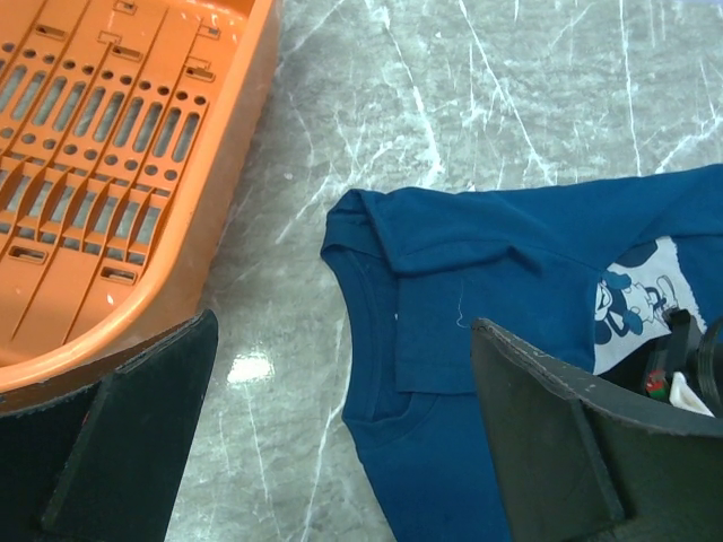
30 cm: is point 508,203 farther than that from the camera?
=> Yes
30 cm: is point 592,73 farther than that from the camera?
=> Yes
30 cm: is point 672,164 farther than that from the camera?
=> Yes
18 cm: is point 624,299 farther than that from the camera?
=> Yes
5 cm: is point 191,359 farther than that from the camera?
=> Yes
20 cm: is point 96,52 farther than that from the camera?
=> Yes
